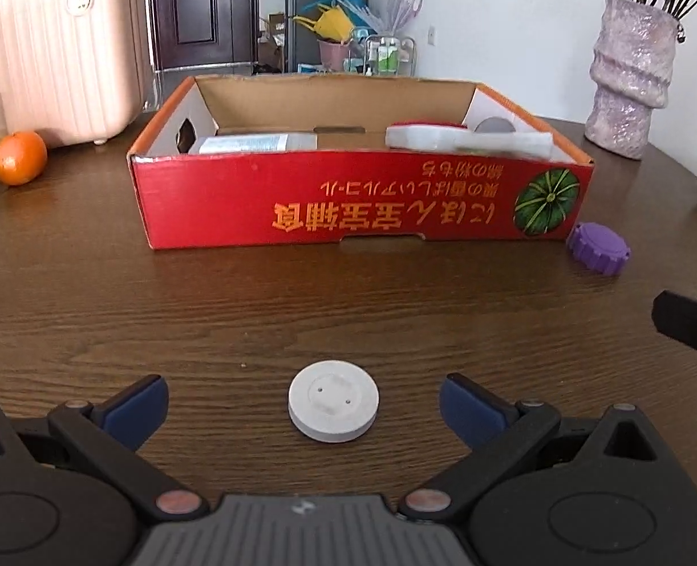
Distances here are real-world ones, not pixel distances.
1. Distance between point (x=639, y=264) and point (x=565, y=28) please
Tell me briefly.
Looks like 897 millimetres.
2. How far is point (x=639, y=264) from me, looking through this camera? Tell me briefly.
Somewhere near 310 millimetres.
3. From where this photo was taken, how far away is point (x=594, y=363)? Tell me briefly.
222 millimetres from the camera.
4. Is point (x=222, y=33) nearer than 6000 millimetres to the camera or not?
Yes
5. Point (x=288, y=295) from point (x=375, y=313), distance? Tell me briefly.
roughly 52 millimetres
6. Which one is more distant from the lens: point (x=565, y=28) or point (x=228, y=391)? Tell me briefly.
Probably point (x=565, y=28).
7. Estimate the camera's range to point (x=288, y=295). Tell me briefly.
Depth: 249 millimetres.
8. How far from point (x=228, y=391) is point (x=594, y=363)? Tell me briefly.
207 millimetres or so.
